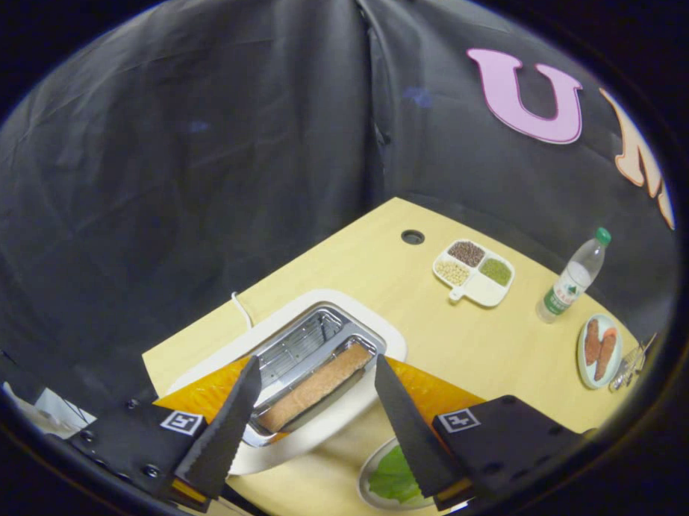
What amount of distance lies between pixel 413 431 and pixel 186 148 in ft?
2.131

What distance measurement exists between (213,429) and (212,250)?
25.67 inches

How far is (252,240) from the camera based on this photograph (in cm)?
68.9

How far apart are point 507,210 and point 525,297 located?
314mm

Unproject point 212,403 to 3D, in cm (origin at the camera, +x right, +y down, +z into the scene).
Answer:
(-5.5, 7.1, 7.5)

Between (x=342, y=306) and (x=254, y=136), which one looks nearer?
(x=342, y=306)

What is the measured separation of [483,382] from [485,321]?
0.125m

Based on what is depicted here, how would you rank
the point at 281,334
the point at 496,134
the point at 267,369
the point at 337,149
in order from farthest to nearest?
the point at 337,149 → the point at 496,134 → the point at 281,334 → the point at 267,369

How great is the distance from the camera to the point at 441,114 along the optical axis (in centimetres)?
52.8

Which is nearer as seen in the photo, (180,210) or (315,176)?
(180,210)

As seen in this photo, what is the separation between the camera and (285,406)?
132mm

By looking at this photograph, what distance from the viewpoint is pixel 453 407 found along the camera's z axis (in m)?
0.075

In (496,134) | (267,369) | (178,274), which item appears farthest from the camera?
(178,274)

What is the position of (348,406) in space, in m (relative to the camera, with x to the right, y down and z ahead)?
(0.005, 0.116, 0.138)

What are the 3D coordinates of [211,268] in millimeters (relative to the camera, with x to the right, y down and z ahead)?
(-384, 31, 636)

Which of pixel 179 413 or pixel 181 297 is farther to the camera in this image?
pixel 181 297

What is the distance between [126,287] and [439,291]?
764mm

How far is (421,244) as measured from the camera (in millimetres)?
528

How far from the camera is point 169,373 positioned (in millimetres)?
282

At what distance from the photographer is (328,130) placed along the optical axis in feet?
2.087

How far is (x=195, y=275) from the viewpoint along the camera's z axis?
0.608 meters

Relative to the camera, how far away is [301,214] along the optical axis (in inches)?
29.86

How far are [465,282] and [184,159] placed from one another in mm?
672
